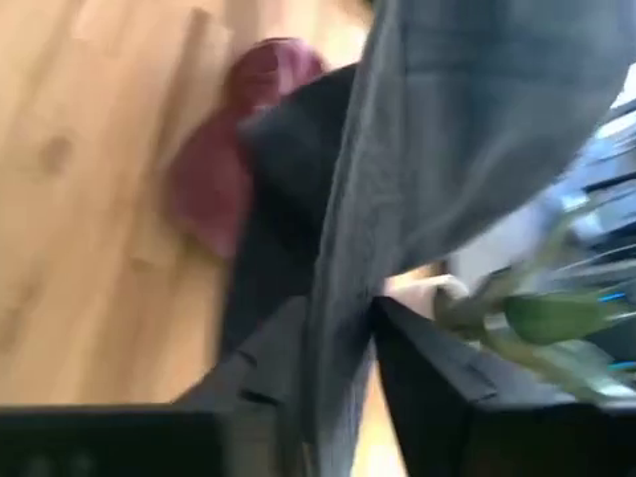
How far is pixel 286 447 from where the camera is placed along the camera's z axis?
65 millimetres

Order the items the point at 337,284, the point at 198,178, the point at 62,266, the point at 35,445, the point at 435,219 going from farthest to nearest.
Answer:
the point at 198,178, the point at 62,266, the point at 435,219, the point at 337,284, the point at 35,445

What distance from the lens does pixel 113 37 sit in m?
0.370

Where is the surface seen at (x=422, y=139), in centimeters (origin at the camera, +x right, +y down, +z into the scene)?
(3.2, -3.0, 13.2)

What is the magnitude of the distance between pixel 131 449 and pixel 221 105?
433 millimetres

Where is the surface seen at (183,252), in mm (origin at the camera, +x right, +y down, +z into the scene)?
(-116, 12, 365)

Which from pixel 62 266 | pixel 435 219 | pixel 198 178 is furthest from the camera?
pixel 198 178

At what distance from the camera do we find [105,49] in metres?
0.363

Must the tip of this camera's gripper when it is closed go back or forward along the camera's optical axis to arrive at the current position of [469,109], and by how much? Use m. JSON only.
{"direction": "forward", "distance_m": 0.029}

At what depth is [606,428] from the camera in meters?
0.036

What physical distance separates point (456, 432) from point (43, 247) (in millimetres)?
316

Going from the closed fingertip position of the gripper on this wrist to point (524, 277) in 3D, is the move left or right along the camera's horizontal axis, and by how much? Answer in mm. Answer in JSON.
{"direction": "right", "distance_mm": 181}

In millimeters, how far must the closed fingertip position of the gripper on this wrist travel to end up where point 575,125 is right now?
106

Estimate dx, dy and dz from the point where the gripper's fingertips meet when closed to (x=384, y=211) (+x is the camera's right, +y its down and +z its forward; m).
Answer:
(0.011, -0.026, 0.007)

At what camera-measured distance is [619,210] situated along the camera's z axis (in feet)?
9.759

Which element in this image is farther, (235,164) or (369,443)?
(369,443)

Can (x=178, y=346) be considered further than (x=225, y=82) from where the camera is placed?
No

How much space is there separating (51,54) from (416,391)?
38.2 cm

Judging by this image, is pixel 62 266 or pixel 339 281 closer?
pixel 339 281

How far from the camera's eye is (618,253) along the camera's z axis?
9.200ft

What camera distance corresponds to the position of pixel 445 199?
0.139m

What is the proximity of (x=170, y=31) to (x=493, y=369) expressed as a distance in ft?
1.463

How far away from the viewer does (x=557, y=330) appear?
365mm

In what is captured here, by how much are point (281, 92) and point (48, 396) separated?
308mm

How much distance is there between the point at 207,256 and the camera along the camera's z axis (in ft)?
1.246

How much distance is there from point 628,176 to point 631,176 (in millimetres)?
16

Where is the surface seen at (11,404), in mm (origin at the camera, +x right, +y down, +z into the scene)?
(-193, 105, 261)
